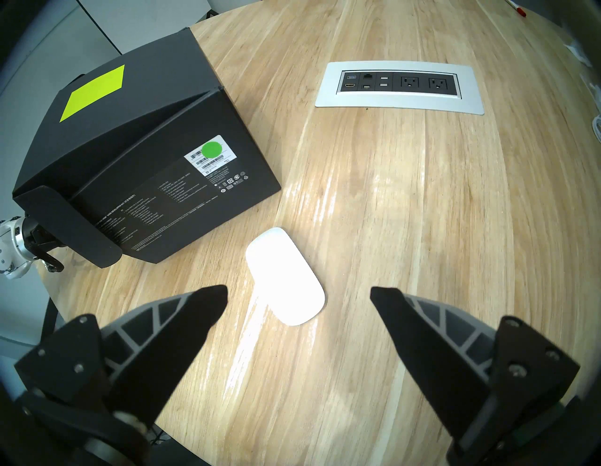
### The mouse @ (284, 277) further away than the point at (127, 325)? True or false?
true

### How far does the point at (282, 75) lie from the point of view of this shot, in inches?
about 15.9 in

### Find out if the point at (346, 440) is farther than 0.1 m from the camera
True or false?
true

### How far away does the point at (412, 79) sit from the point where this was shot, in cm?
about 32.0 cm

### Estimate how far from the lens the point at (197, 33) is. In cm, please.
about 64.6 cm

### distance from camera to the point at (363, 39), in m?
about 0.394 m

